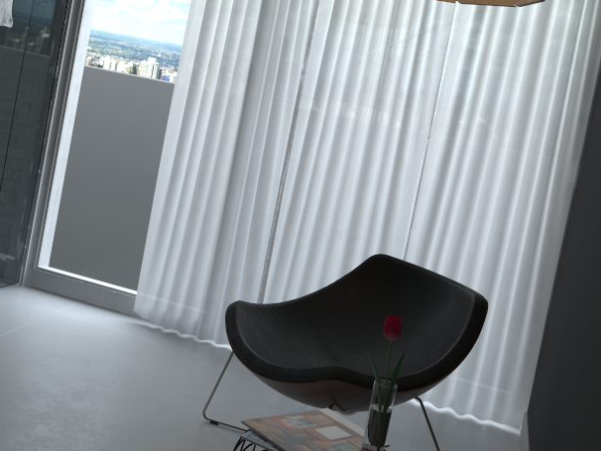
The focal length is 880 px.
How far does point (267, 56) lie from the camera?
4.05 m

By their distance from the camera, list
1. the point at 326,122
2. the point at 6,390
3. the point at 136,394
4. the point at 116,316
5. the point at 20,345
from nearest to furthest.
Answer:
the point at 6,390, the point at 136,394, the point at 20,345, the point at 326,122, the point at 116,316

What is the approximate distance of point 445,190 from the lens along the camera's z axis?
3917mm

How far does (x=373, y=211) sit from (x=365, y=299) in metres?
0.60

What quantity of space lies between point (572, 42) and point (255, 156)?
146 cm

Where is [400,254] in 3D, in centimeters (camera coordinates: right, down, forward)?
(44, 12, 396)

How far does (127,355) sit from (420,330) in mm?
1299

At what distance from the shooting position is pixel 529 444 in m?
3.53

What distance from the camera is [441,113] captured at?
3.86m

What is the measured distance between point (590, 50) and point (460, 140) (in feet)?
2.13

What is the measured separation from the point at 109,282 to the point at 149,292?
0.31m

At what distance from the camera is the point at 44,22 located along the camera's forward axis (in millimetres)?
4078

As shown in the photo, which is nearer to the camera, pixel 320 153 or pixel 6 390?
pixel 6 390

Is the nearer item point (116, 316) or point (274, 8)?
point (274, 8)

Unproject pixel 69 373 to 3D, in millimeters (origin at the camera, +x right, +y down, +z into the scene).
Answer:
(-909, 580, 3476)

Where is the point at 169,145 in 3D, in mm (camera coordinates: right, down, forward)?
(-631, -384, 4169)

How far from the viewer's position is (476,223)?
388 centimetres

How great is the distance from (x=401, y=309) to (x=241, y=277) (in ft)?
3.30

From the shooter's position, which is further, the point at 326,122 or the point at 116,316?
the point at 116,316

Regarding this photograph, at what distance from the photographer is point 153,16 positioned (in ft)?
13.9

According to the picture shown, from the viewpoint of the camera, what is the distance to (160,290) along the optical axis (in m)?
4.24

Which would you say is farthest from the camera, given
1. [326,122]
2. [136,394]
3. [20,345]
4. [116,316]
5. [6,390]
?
[116,316]

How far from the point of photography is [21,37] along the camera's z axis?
3.92 m
